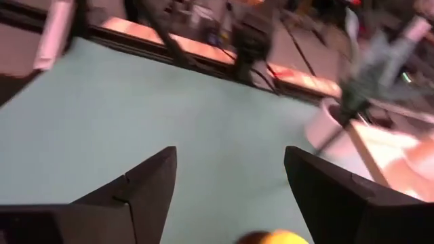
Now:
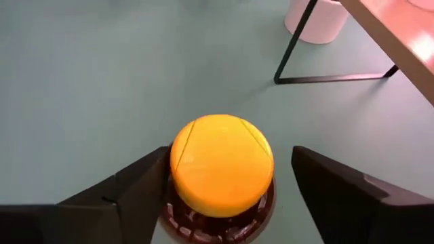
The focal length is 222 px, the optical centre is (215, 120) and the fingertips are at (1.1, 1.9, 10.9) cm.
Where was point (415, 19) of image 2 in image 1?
[411, 185]
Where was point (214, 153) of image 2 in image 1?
out of view
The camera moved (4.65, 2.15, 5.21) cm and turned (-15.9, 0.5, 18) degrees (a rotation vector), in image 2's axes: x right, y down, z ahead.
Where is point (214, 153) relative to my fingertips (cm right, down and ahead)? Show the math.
Match in image 1: out of view, so can't triangulate
Estimated depth: about 9.0 cm
Right of the camera = (x - centre x) * depth / focal length = (214 - 215) * 9.0 / 222 = 0.0 cm
Down from the camera = (y - centre y) * depth / focal length = (153 - 120) * 9.0 / 222 = 1.3 cm
From the fingertips = (right, down, depth) - fingertips = (0.0, 1.3, 9.0) - (1.1, 1.9, 10.9) = (-1.1, -0.6, -1.9) cm
Between the fingers? maybe
